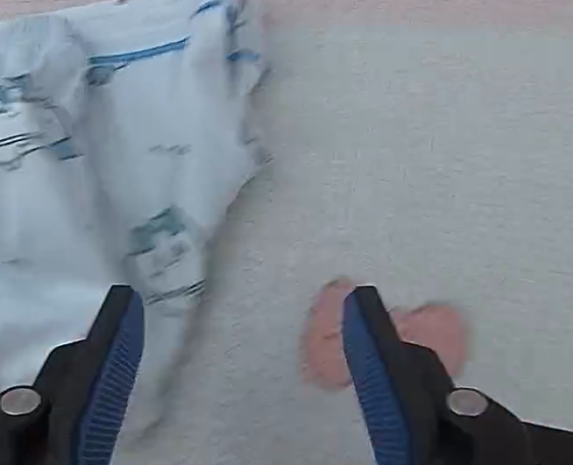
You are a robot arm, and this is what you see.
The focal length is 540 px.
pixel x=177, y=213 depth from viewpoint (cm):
15
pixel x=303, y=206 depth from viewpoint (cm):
15
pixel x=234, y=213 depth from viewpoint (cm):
16
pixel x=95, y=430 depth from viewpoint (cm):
8
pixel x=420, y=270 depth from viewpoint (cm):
14
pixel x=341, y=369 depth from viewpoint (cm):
14
